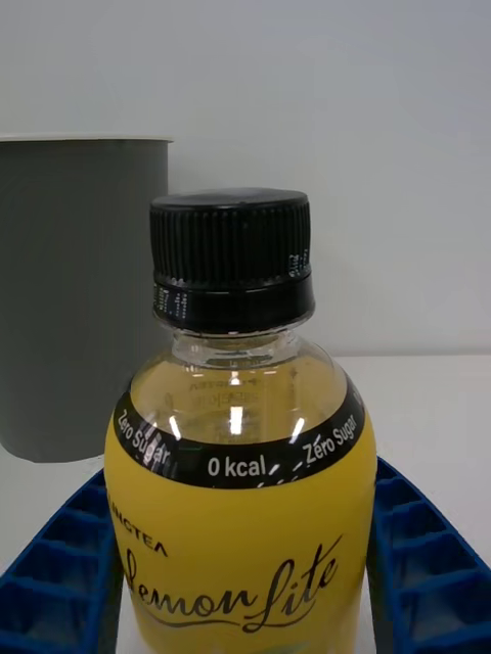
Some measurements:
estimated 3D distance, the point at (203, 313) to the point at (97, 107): 15 in
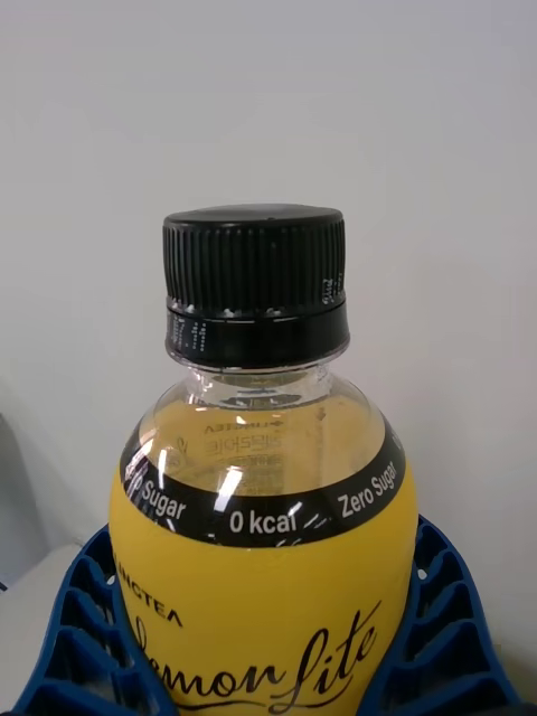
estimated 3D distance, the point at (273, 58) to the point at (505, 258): 6 in
